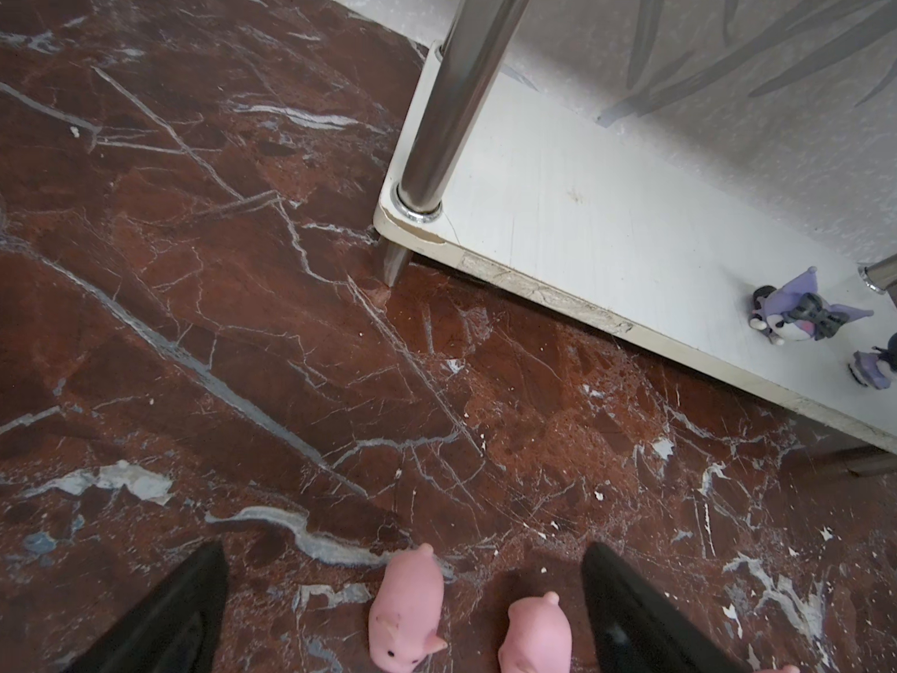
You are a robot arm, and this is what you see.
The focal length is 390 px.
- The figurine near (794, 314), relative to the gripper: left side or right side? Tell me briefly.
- Right, that's it.
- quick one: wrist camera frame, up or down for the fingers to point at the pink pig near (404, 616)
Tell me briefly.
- It's down.
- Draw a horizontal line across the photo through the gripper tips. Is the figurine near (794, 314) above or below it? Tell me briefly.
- In the photo, the figurine near (794, 314) is above the gripper tips.
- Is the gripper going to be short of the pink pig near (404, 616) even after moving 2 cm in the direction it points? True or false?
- True.
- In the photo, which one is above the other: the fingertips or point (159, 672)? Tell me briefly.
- In the photo, the fingertips are above point (159, 672).
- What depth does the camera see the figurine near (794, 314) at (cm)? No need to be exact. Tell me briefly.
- Its depth is about 25 cm.
